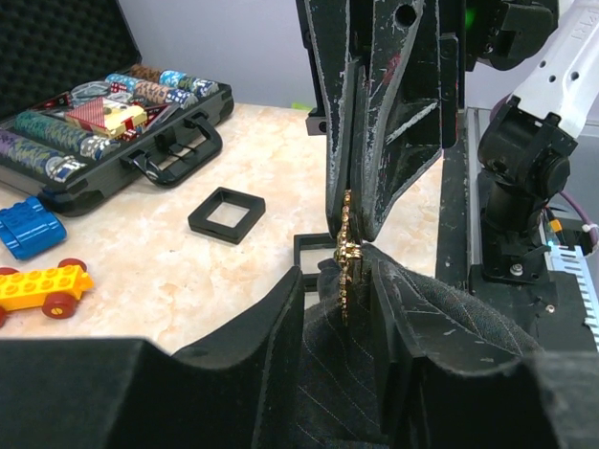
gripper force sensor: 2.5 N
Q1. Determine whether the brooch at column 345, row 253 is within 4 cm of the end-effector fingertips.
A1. Yes

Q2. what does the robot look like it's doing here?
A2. handling a gold ornament over dark fabric

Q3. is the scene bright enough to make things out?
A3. yes, it's well lit and most things are easy to see.

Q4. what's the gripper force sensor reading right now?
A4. it's reading 2.5 N.

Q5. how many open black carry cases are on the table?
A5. there's one open black case.

